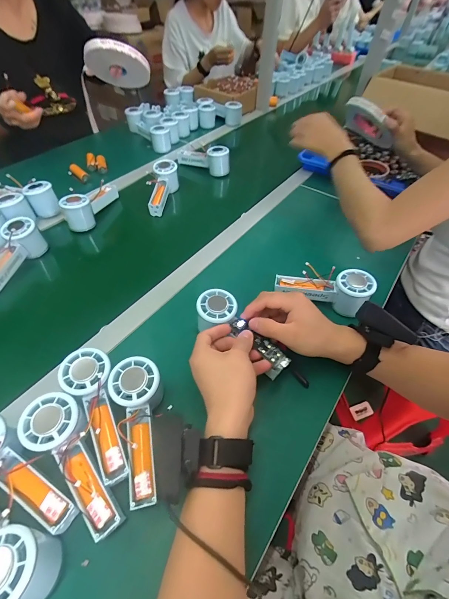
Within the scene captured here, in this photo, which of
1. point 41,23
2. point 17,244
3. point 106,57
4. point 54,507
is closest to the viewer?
point 54,507

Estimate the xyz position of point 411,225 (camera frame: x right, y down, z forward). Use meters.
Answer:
(0.298, -0.119, 0.452)

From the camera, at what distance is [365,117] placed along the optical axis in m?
0.693

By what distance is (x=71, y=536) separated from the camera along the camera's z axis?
0.914ft

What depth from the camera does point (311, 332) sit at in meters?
0.355

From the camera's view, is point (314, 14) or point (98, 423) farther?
point (314, 14)

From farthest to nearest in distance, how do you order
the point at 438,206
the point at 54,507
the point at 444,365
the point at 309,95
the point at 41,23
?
the point at 309,95
the point at 41,23
the point at 438,206
the point at 444,365
the point at 54,507

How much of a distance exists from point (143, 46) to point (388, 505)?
2.096m

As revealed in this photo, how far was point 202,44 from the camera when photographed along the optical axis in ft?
4.104

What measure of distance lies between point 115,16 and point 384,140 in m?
1.502

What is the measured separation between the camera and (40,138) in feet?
3.274

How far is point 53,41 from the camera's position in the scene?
2.734 feet

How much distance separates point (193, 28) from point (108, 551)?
1670mm

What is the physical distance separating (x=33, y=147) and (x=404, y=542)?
1.407m

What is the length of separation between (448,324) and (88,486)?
0.662 m

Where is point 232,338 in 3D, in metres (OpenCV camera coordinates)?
(0.011, 0.053, 0.388)

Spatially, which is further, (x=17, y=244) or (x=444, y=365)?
(x=17, y=244)

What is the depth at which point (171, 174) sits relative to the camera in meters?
0.672

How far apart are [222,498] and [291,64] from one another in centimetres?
166.1

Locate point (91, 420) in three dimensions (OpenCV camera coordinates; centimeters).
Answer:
(-15.1, 13.7, 32.2)

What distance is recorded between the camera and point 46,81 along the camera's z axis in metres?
0.867

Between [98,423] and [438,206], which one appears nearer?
[98,423]

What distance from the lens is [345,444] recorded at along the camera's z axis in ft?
1.636
